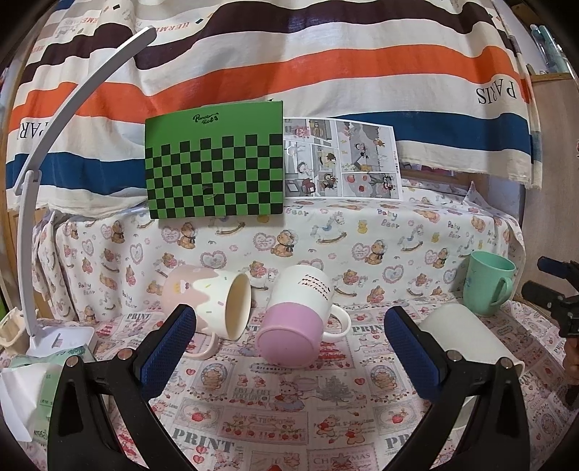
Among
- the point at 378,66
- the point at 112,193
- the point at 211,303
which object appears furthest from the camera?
the point at 378,66

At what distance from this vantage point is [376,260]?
0.303 meters

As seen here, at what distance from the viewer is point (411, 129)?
34.5 centimetres

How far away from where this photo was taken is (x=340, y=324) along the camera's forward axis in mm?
276

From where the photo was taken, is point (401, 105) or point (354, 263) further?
point (401, 105)

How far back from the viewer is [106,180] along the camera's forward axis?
26.3 centimetres

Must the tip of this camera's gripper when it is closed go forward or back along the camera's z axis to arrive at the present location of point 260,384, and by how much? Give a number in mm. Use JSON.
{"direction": "forward", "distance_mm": 53}

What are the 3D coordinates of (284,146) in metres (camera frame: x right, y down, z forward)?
(-0.005, -0.162, 0.357)

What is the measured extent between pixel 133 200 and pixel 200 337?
0.793 feet

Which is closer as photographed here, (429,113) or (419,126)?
(429,113)

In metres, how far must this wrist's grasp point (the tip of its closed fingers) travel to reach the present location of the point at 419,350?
0.082

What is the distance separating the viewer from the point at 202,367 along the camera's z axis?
0.198 m

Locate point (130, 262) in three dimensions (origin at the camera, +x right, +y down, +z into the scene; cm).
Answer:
(-24.4, 3.2, 28.3)

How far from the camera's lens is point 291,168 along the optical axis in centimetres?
35.7

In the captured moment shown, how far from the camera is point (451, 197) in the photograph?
38.2 centimetres

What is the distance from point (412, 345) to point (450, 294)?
1.166 feet

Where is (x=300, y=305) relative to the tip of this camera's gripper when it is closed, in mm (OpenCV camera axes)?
(12, 28, 81)

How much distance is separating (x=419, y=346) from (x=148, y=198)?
29.8 cm

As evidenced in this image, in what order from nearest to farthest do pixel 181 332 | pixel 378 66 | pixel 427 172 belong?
1. pixel 181 332
2. pixel 378 66
3. pixel 427 172

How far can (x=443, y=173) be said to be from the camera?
16.38 inches

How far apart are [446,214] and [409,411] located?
0.943 ft

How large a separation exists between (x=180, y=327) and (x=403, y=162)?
0.443 metres

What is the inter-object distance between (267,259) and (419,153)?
342mm

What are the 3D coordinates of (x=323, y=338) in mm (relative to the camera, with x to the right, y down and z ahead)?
(39, 106, 227)

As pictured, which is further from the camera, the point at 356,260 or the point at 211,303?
the point at 356,260

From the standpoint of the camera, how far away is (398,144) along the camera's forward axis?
373mm

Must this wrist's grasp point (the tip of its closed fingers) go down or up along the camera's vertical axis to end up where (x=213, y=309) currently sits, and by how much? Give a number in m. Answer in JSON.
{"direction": "down", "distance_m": 0.035}
